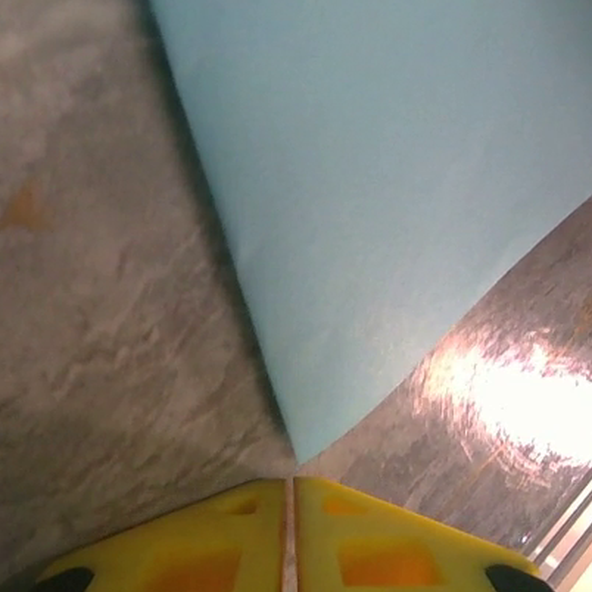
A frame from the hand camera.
[INFO] tip-to-paper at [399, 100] offset: 15 mm to the right, 61 mm up and 14 mm forward
